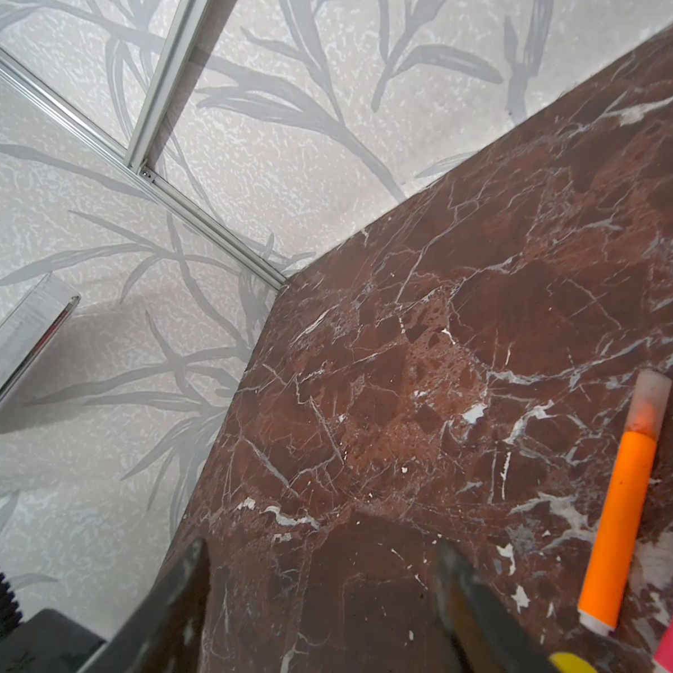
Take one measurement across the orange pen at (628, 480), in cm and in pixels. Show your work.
Actual size ≈ 13.5 cm
Edges: (593, 631), (655, 372)
Size in pixels = √((655 − 593)² + (631 − 372)²) = 266 px
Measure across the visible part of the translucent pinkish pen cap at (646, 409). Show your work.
Actual size ≈ 3.5 cm
Edges: (641, 432), (656, 372)
Size in pixels = √((656 − 641)² + (432 − 372)²) = 62 px
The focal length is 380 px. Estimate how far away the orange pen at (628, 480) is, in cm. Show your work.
Depth = focal length × actual size / size in pixels = 380 × 13.5 / 266 = 19.3 cm
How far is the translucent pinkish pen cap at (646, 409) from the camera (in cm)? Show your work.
Depth = focal length × actual size / size in pixels = 380 × 3.5 / 62 = 21.5 cm
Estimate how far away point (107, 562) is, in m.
0.649
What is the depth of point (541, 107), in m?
0.473
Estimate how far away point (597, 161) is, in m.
0.348
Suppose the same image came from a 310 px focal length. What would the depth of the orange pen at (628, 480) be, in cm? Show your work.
Depth = focal length × actual size / size in pixels = 310 × 13.5 / 266 = 15.7 cm
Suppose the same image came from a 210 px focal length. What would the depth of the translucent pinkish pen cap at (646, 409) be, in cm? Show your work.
Depth = focal length × actual size / size in pixels = 210 × 3.5 / 62 = 11.9 cm
